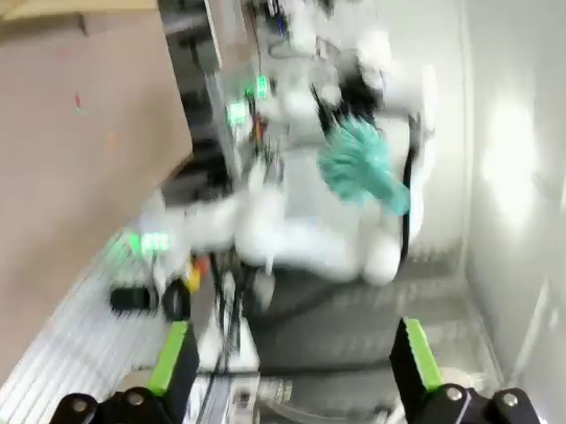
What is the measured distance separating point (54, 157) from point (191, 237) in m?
0.53

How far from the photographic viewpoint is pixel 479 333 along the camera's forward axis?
122.64 inches

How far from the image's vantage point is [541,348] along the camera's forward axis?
7.146 feet

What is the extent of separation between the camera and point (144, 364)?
3.155 feet

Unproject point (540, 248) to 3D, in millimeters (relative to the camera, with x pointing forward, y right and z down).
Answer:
(2314, 1879, 255)

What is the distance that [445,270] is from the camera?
4.11m

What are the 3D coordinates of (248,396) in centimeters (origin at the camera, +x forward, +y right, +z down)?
(136.5, -13.3, 72.2)

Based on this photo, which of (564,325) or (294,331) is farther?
(294,331)

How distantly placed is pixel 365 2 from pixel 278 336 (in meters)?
3.38

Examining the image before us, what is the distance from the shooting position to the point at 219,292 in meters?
1.34

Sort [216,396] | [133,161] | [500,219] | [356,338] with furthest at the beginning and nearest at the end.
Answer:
[356,338] > [500,219] > [216,396] > [133,161]

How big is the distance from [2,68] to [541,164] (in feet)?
9.35

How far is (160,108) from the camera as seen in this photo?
0.94 m

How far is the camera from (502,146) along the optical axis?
284.7cm

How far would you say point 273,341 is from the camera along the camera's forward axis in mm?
3622

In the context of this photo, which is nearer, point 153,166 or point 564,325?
point 153,166

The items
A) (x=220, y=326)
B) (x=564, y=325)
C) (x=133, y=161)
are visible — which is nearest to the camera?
(x=133, y=161)

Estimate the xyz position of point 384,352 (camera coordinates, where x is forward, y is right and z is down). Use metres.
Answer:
(3.207, 0.929, 1.269)

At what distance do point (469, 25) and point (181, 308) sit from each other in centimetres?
348.7

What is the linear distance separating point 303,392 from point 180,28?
291.6 centimetres

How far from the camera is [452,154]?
3.79 m

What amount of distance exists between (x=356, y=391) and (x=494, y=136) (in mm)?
2531
